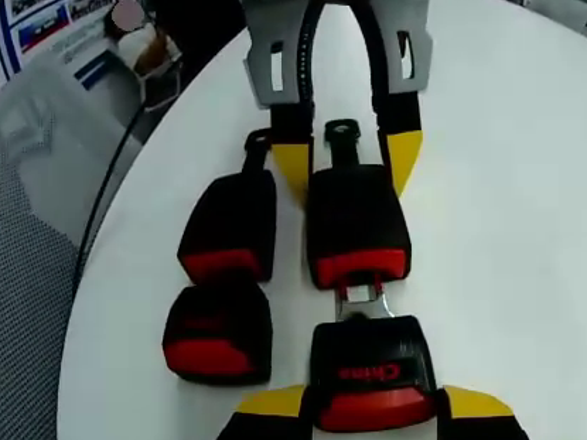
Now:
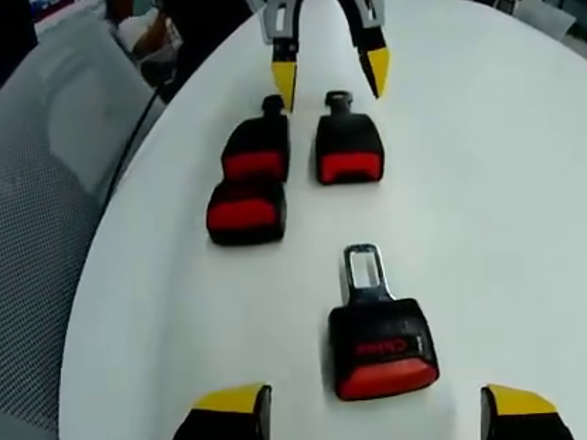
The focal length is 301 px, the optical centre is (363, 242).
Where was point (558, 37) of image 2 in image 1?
[578, 31]
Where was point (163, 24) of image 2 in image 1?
[162, 38]
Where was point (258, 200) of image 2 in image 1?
[223, 342]
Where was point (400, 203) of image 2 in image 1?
[433, 311]
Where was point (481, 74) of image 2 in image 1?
[516, 83]
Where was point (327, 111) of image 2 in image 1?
[327, 158]
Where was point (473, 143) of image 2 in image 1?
[524, 193]
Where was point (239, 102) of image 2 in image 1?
[221, 138]
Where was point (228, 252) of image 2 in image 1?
[203, 388]
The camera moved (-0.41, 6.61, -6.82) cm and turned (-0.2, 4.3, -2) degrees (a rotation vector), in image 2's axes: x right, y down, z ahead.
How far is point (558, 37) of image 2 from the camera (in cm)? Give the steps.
Same point in image 1: (578, 31)
Lens distortion: too large to triangulate
Depth: about 90.3 cm
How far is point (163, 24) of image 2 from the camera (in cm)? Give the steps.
Same point in image 1: (162, 38)
Lens distortion: too large to triangulate
Depth: about 94.5 cm
